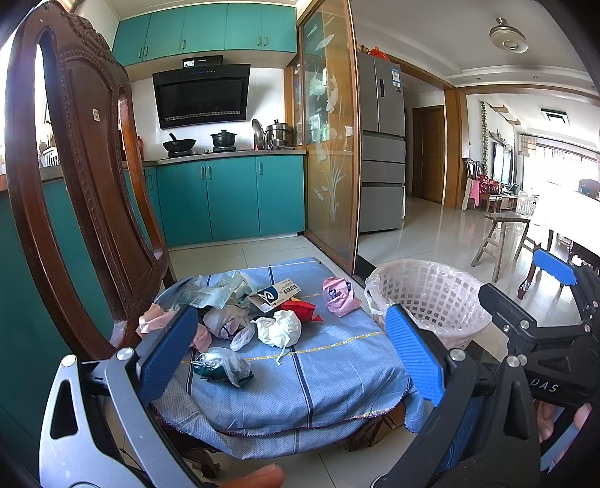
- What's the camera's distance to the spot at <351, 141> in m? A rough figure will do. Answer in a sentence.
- It's roughly 1.2 m from the lens.
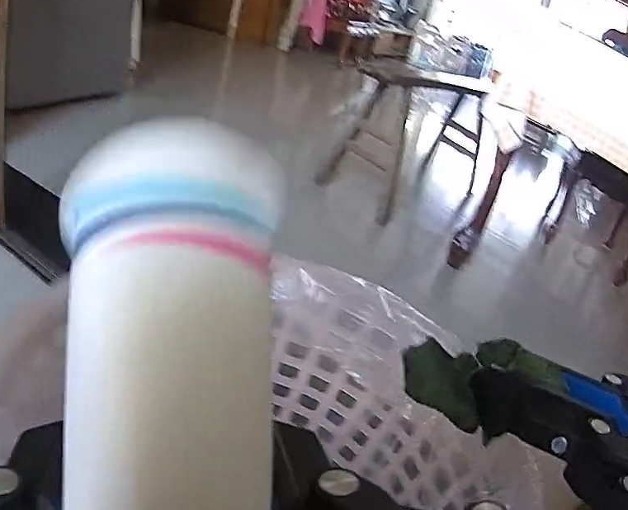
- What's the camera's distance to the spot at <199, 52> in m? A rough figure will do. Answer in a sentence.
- It's roughly 3.3 m from the lens.
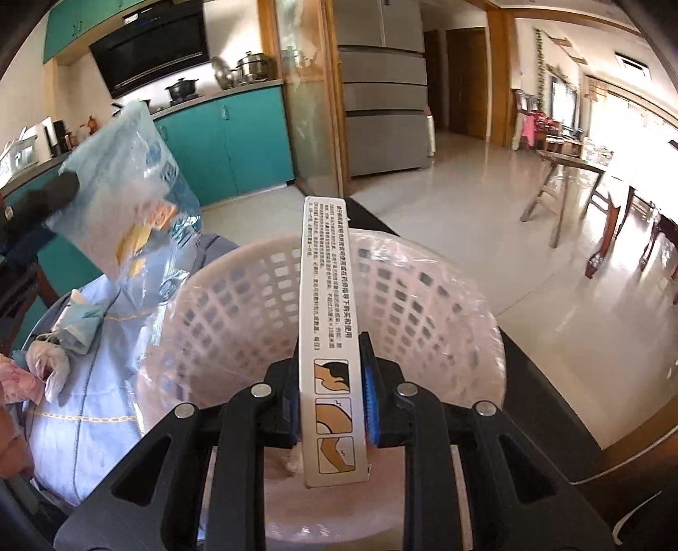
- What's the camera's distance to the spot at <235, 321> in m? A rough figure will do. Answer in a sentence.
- It's roughly 0.3 m from the lens.
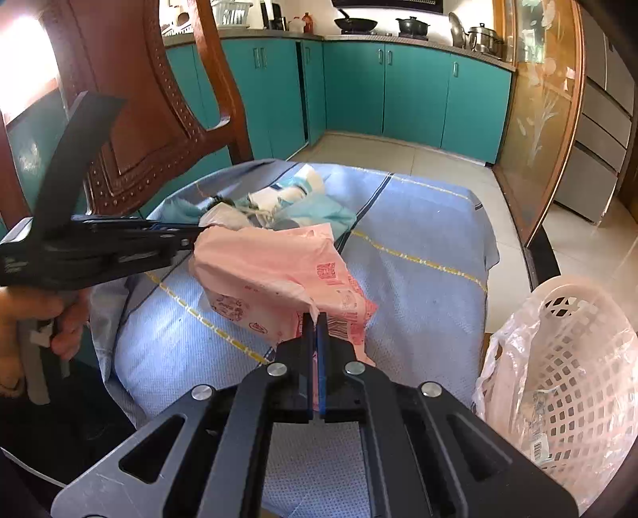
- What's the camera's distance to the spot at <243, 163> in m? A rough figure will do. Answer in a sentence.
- It's roughly 0.4 m from the lens.
